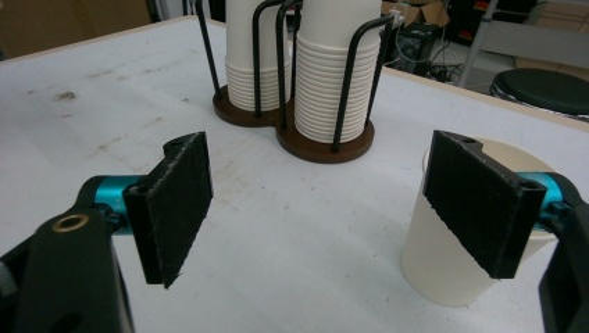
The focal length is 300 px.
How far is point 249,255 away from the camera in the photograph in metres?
0.22

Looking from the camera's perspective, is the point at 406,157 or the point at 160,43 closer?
the point at 406,157

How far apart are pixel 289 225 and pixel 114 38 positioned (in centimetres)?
54.9

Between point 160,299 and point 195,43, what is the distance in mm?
483

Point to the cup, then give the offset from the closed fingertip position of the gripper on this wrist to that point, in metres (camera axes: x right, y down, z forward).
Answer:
[445, 276], offset (0.080, 0.059, 0.065)

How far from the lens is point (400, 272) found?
0.21 metres

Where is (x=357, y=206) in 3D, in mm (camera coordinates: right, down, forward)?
(54, 34, 257)

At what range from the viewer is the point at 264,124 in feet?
1.12

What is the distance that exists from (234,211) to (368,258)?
0.11 m

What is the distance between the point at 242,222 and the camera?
0.24 metres

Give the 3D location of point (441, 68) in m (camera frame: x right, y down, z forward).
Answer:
(0.963, -0.639, 1.969)

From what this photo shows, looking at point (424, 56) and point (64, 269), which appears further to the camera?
point (424, 56)

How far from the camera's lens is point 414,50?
1626mm

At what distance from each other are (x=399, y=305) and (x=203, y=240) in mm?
144

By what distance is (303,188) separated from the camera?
0.892ft

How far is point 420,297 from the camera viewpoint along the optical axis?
0.20m

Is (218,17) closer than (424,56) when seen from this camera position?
Yes

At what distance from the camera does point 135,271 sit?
0.676ft
